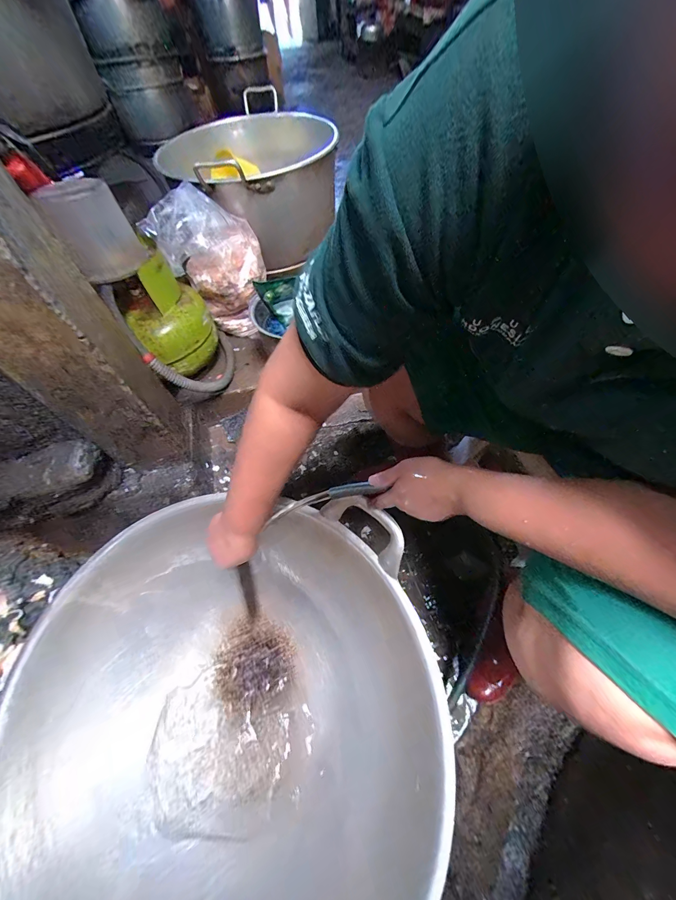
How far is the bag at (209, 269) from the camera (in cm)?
82.6
